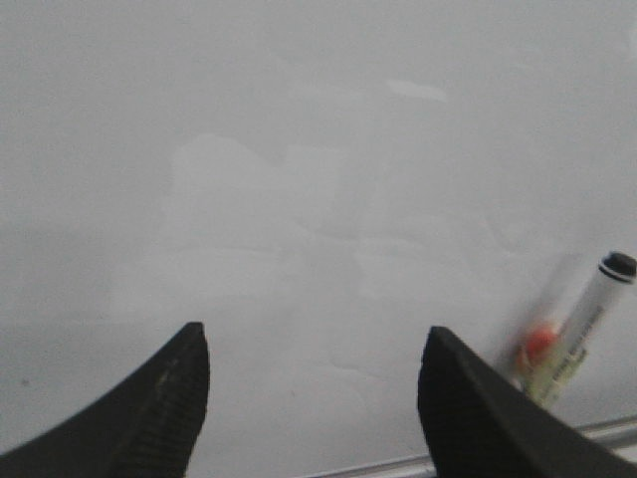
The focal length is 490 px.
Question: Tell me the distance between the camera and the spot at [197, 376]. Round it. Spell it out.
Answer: four inches

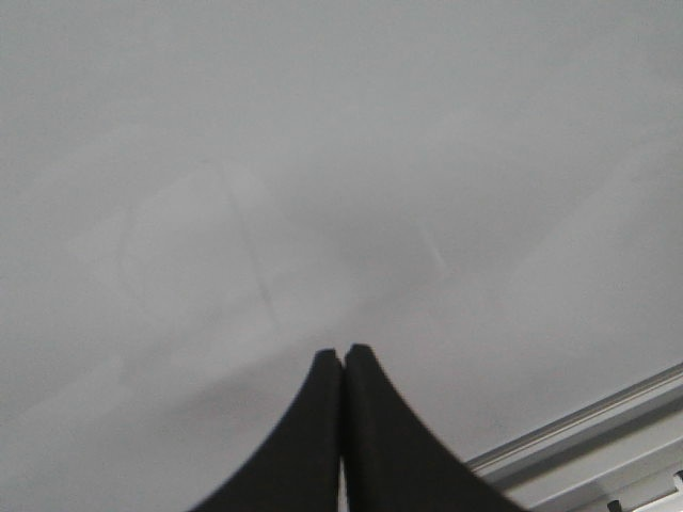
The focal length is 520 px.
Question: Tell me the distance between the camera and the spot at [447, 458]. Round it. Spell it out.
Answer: three inches

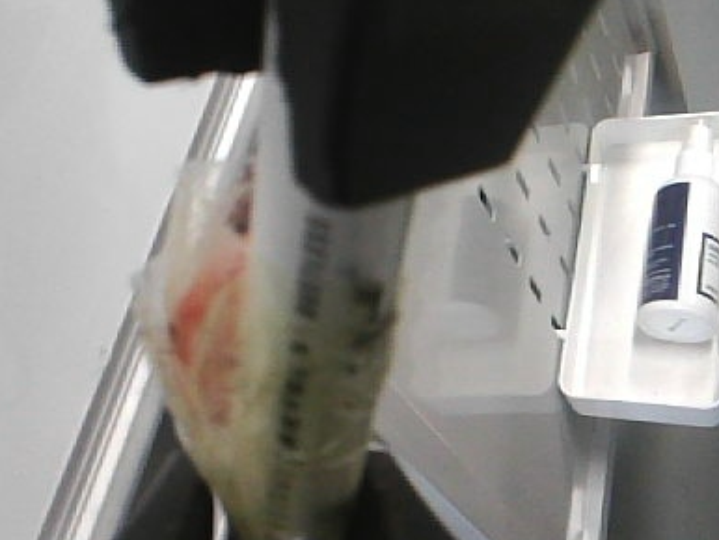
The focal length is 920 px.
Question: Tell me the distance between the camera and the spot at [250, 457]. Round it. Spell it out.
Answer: three inches

